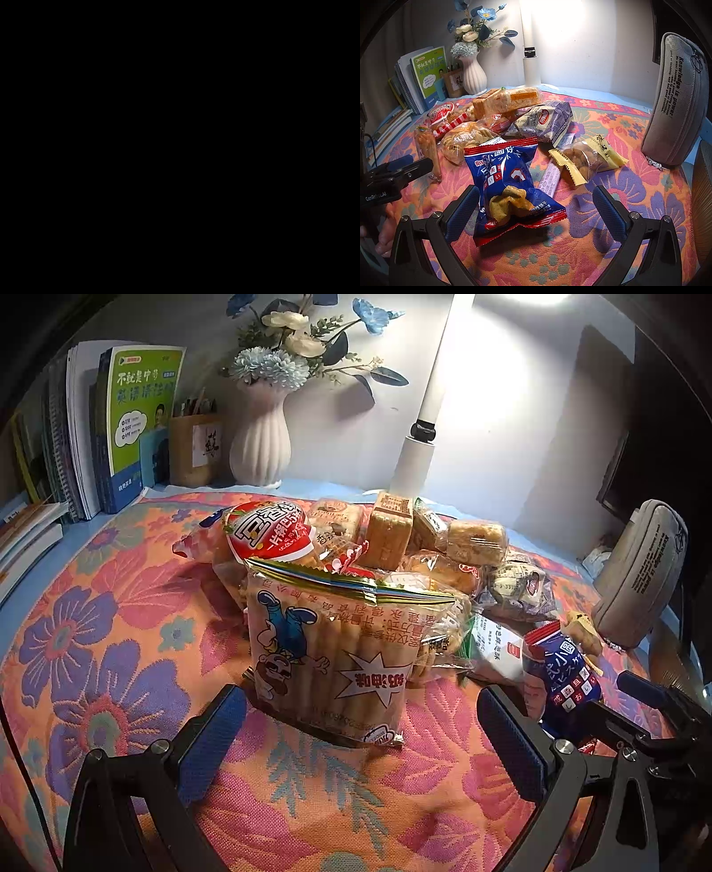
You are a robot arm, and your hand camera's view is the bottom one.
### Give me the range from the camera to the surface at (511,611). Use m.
About 0.224 m

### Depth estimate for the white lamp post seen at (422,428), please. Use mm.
About 322 mm

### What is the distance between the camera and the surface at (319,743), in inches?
About 5.1 in

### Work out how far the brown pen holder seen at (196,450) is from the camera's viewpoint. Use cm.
About 32.0 cm

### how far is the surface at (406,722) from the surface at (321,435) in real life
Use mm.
About 443 mm

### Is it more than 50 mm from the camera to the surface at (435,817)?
Yes

